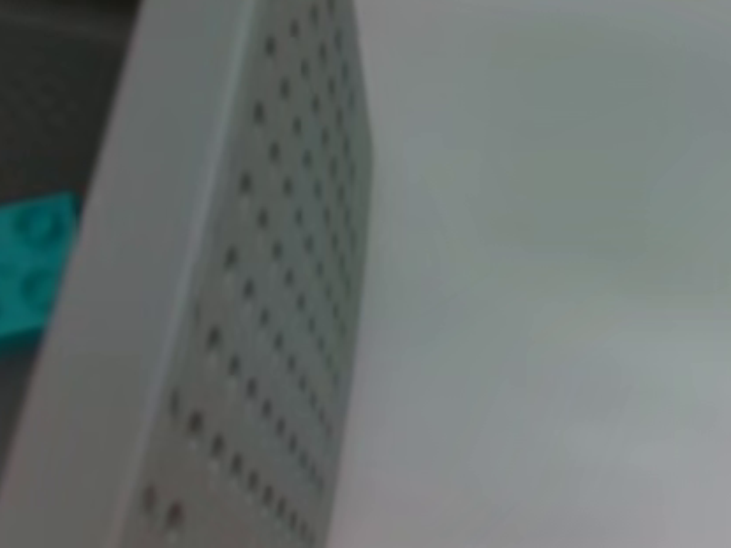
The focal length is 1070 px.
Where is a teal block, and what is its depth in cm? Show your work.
Position in the image: (7, 289)
Opposite edges: (21, 201), (21, 346)
Size in the image = 346 − 201 = 145 px
Real size ≈ 3.2 cm
Depth = focal length × real size ÷ size in the image = 1070 × 3.2 ÷ 145 = 23.6 cm
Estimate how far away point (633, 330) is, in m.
0.249
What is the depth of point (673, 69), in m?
0.278
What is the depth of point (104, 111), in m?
0.264
